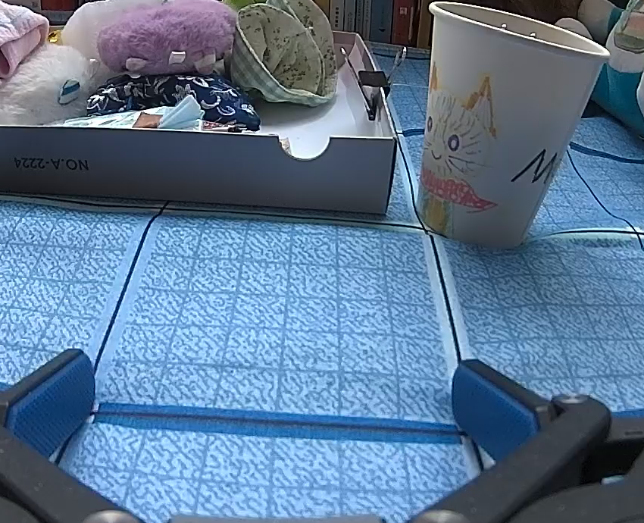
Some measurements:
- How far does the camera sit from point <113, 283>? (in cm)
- The camera is 18.7 centimeters from point <113, 283>.
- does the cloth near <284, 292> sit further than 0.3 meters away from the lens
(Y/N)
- N
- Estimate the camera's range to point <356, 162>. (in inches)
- 9.0 inches from the camera.
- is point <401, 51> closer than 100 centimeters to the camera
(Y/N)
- Y
